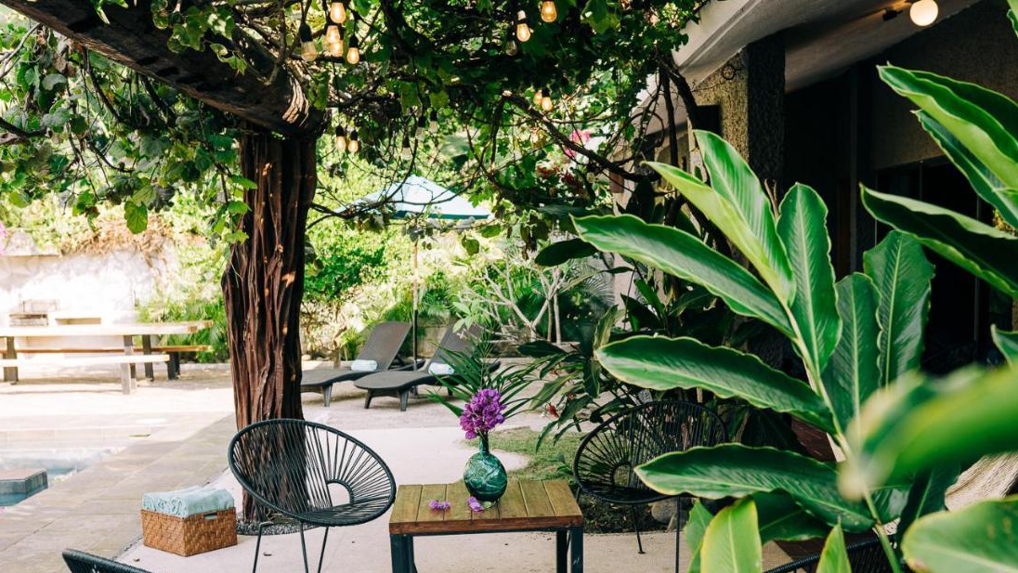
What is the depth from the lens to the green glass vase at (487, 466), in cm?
365.2
